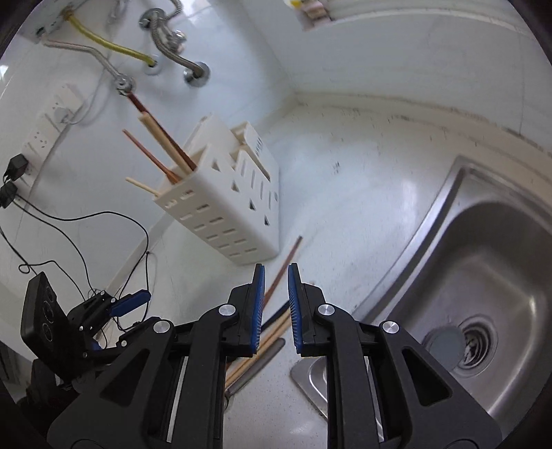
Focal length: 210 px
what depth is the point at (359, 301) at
20.4 centimeters
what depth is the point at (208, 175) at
19.8 centimeters
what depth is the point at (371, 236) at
24.1 centimeters
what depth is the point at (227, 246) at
27.2 centimeters
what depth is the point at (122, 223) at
45.6 centimeters
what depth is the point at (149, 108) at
37.7 centimeters
